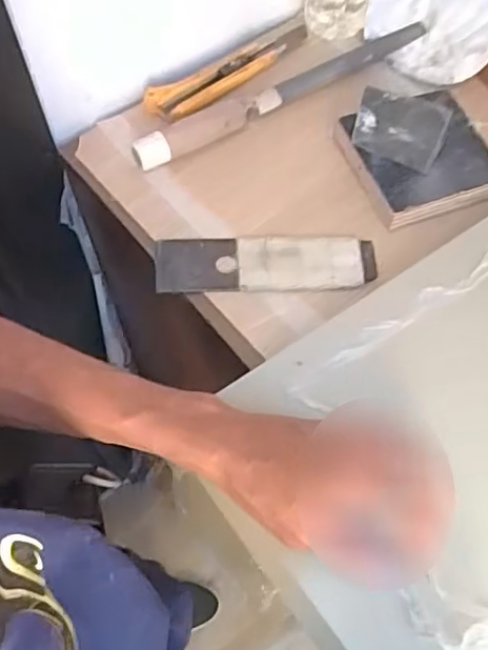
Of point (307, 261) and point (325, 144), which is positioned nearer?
point (307, 261)

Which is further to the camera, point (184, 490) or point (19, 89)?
point (184, 490)

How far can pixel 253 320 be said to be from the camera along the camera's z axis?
0.495 m

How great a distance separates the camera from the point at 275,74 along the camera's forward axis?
657 millimetres

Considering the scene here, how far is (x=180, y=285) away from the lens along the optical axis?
0.506m

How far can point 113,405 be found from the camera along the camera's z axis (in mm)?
363

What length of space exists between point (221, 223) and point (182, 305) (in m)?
0.206

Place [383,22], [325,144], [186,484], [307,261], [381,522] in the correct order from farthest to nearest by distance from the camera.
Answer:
[186,484] > [383,22] > [325,144] > [307,261] > [381,522]

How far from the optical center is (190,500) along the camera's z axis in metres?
1.359

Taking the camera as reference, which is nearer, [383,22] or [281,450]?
[281,450]

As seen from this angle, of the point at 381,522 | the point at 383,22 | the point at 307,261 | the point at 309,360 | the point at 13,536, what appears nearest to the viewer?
the point at 13,536

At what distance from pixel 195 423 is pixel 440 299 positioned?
225 mm

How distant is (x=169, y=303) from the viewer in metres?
0.732

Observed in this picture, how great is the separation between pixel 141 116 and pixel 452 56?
0.315 m

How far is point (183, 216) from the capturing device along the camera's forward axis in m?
0.556

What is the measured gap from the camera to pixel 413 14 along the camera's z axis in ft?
2.183

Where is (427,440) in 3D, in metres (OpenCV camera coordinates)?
(0.109, 0.068, 0.355)

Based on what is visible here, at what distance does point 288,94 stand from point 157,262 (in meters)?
0.232

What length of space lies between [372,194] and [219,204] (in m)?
0.138

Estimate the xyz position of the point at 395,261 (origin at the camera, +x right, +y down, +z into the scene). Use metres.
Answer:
(0.134, -0.055, 0.539)

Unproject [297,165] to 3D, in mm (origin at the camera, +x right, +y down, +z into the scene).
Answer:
(51, -150, 593)

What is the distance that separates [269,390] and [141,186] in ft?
0.818

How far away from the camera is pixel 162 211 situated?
0.563 m
